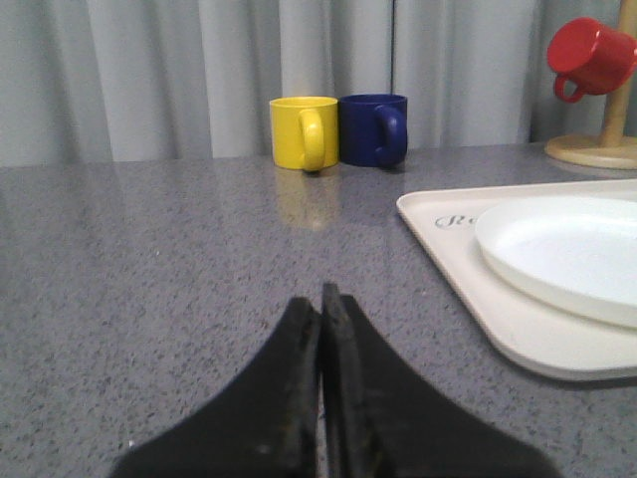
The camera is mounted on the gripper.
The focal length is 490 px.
Q1. How much extra distance from the camera does the tray located at (452, 239) have compared with the point at (145, 313)?
A1. 8.8 centimetres

Q2. Estimate the extra distance from the camera to the point at (162, 135) compared with the point at (264, 216).
A2. 22.3 centimetres

Q3. How do the point at (460, 33) and the point at (132, 263) compare, which is closer to the camera?
A3. the point at (132, 263)

Q4. The point at (256, 280) and the point at (184, 50): which is further from the camera?
A4. the point at (184, 50)

Q5. Next, the distance between the tray located at (452, 239) and the point at (460, 33).
A5. 38.6 centimetres

